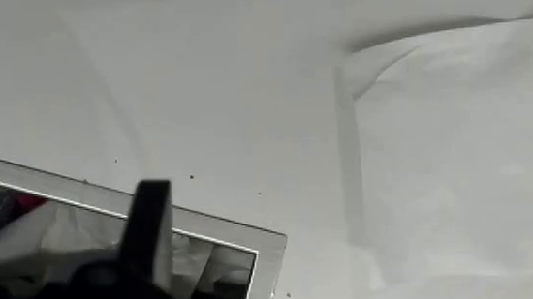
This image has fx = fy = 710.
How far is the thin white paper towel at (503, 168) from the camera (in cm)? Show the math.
Actual size ~ 16.7 cm
Opposite edges: (486, 25), (516, 275)
Apparent size = sqrt((516 - 486)**2 + (275 - 25)**2) = 252 px
Distance from the camera = focal length * actual size / apparent size = 710 * 16.7 / 252 = 47.1 cm
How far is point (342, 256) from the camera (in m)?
0.492
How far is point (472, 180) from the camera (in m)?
0.474
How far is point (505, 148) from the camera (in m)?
0.470
